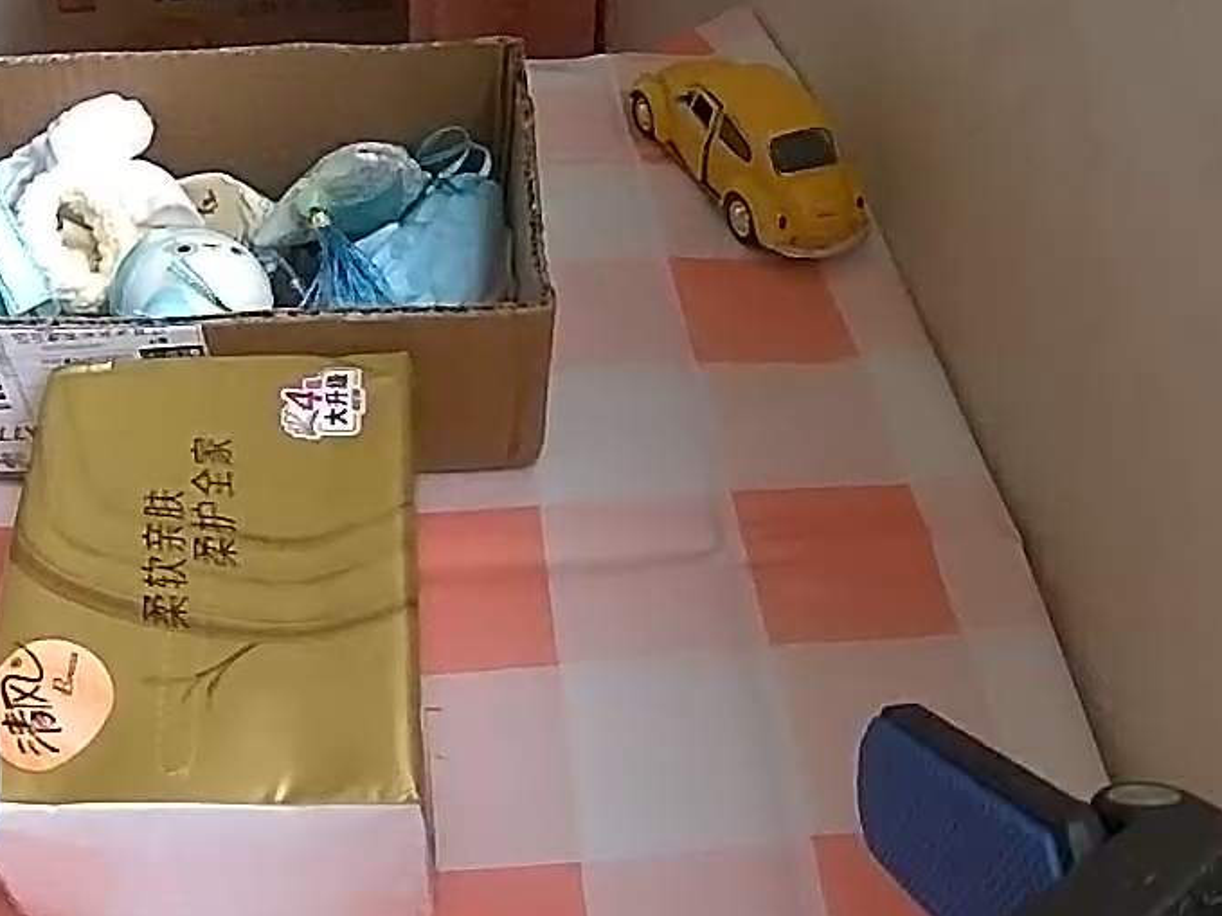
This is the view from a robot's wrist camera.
A cursor meant for the yellow toy car was placed on the gold tissue pack by mistake. Which direction, as seen in this photo, corrects it: left or right? Answer in JSON.
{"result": "right"}
Turning the camera which way, right or left, would fail to move the gold tissue pack toward the centre of the frame? Answer in JSON.
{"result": "right"}
A robot ignoring depth compares the image sizes of the yellow toy car and the gold tissue pack. Would it underestimate or overestimate the true size of the yellow toy car relative to the gold tissue pack? Answer in JSON.
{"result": "underestimate"}
